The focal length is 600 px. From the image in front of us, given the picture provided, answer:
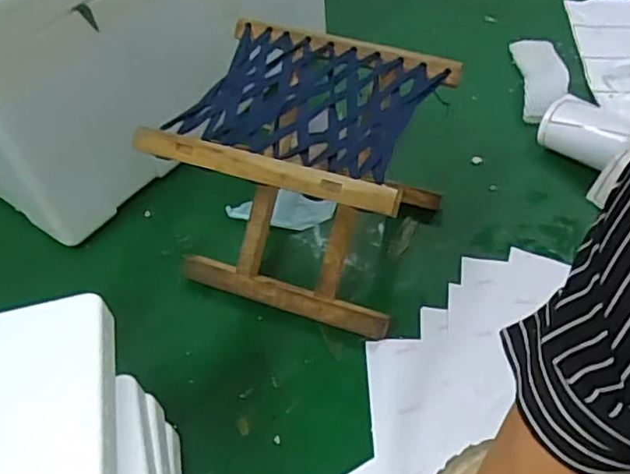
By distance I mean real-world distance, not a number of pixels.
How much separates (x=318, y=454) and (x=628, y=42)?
0.906 meters

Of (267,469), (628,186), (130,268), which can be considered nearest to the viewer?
(628,186)

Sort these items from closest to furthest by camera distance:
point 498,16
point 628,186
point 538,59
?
point 628,186 → point 538,59 → point 498,16

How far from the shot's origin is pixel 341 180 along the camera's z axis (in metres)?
0.559

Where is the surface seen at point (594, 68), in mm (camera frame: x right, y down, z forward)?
(488, -293, 1039)

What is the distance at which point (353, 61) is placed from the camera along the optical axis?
0.693m

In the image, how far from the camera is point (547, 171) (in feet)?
2.942

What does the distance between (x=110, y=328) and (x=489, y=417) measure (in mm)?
412

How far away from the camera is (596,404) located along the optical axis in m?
0.268

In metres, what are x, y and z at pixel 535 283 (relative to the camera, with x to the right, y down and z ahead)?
(0.282, 0.059, 0.761)

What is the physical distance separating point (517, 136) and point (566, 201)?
0.155 meters

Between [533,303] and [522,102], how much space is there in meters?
0.409

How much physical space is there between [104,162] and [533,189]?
0.607m

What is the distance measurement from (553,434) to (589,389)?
0.120ft

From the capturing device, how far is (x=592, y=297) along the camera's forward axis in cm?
26.6

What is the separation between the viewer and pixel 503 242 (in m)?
0.804

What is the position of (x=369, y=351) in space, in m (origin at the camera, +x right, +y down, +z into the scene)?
(0.065, 0.138, 0.720)

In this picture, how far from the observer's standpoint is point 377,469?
2.088 ft

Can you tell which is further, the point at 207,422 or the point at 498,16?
the point at 498,16

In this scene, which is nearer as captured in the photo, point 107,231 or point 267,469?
point 267,469

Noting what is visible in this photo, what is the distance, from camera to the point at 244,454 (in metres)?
0.656

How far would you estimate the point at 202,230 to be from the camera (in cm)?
85.9

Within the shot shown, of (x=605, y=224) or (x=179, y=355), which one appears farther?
(x=179, y=355)
